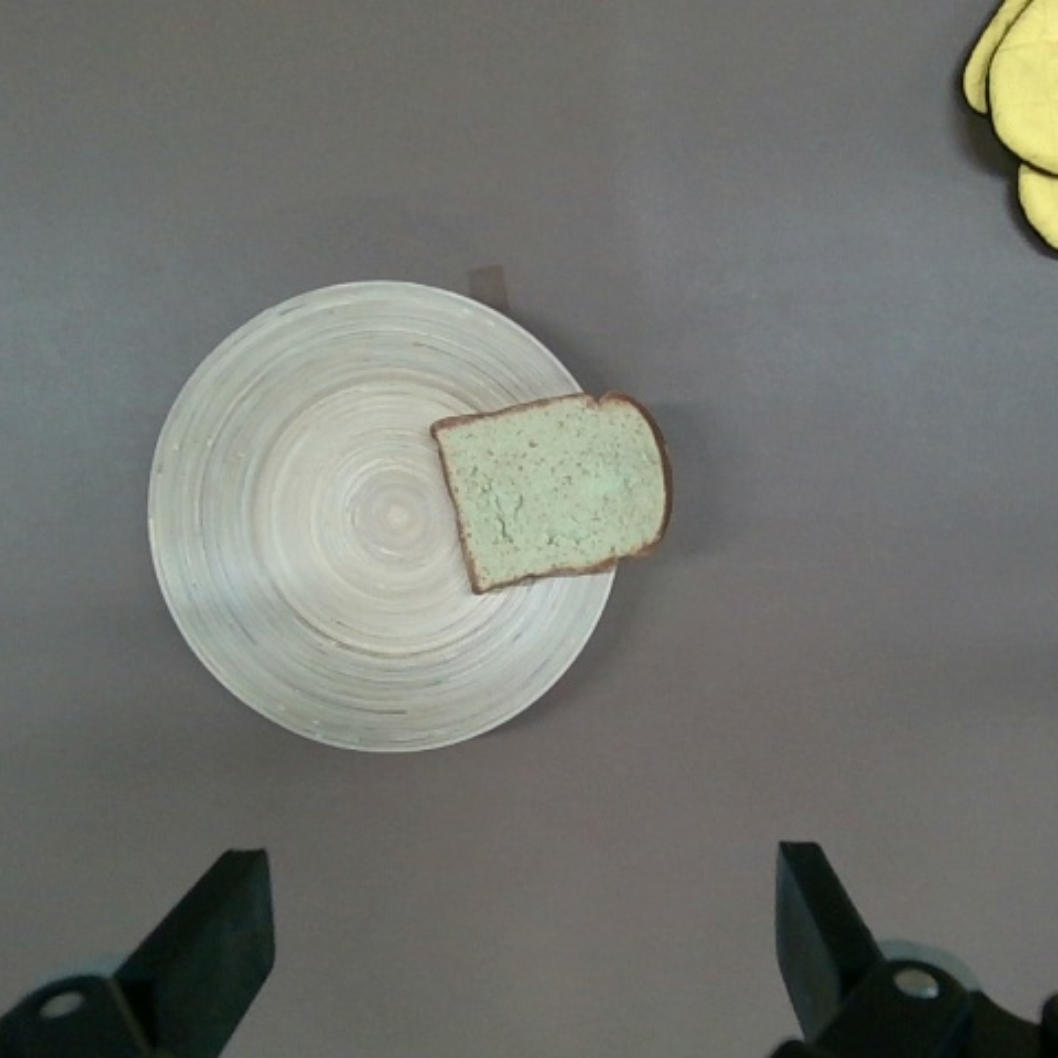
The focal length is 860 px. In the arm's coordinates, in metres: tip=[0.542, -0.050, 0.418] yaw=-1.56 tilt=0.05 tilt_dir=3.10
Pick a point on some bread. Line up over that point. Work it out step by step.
Bread: at (558, 479)
Going straight down, the gripper lands at: (567, 556)
Error right in the image ≈ -0.004 m
Error up in the image ≈ 0.048 m
Image right, in the arm's axes = (cos(yaw), sin(yaw)) = (cos(-1.56), sin(-1.56)) = (0.011, -1.000)
Image up, in the arm's axes = (-sin(yaw), cos(yaw)) = (1.000, 0.011)
Move = error right × image right + error up × image up = -0.004 × (0.011, -1.000) + 0.048 × (1.000, 0.011) = (0.048, 0.005) m
New position = tip + move = (0.542, -0.050) + (0.048, 0.005) = (0.590, -0.045) m
Length of the move = √(0.048² + 0.005²) = 0.048 m
Already lined up (within 0.02 m)? 0.048 ≥ 0.02, so no
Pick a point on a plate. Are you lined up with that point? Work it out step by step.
Plate: at (303, 530)
Going straight down, the gripper lands at: (567, 556)
Error right in the image ≈ -0.177 m
Error up in the image ≈ 0.015 m
Image right, in the arm's axes = (cos(yaw), sin(yaw)) = (cos(-1.56), sin(-1.56)) = (0.011, -1.000)
Image up, in the arm's axes = (-sin(yaw), cos(yaw)) = (1.000, 0.011)
Move = error right × image right + error up × image up = -0.177 × (0.011, -1.000) + 0.015 × (1.000, 0.011) = (0.013, 0.177) m
New position = tip + move = (0.542, -0.050) + (0.013, 0.177) = (0.555, 0.127) m
Length of the move = √(0.013² + 0.177²) = 0.177 m
Lined up (within 0.02 m)? 0.177 ≥ 0.02, so no
